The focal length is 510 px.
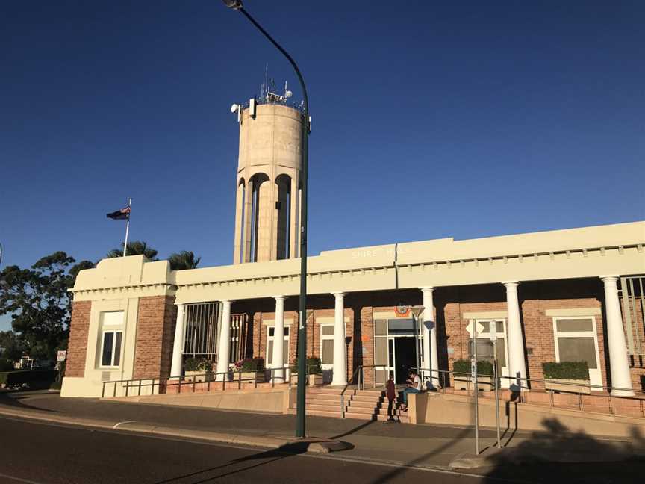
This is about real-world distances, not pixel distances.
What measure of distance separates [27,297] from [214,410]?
42.7 meters

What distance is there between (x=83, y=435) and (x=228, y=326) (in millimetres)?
11790

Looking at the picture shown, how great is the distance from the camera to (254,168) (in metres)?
37.0

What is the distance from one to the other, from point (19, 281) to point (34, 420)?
42311mm

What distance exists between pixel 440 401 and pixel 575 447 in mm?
5052

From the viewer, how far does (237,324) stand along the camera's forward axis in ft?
91.6

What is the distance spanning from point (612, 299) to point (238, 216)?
82.1ft

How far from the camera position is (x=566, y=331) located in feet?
65.1

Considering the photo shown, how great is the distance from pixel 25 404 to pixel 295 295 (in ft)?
44.9

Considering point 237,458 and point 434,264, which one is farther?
point 434,264

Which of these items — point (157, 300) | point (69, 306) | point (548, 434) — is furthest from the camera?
point (69, 306)

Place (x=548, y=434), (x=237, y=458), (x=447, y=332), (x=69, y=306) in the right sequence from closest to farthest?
(x=237, y=458)
(x=548, y=434)
(x=447, y=332)
(x=69, y=306)

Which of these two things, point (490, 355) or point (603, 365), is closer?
point (490, 355)

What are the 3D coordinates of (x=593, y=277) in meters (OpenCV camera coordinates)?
(9.84, 1.29, 18.72)

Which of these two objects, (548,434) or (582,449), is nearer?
(582,449)

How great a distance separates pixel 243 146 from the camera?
38188 millimetres

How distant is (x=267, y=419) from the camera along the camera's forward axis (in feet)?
58.1

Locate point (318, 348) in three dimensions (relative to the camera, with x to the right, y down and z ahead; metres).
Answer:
(-0.20, 5.23, 25.28)

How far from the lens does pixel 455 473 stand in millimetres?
9750

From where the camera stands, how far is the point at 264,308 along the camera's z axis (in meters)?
27.5

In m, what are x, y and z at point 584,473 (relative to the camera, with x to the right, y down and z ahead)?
(4.93, 4.36, 9.68)

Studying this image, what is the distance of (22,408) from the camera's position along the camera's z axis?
20.8 meters

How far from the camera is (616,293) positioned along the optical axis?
17562 millimetres
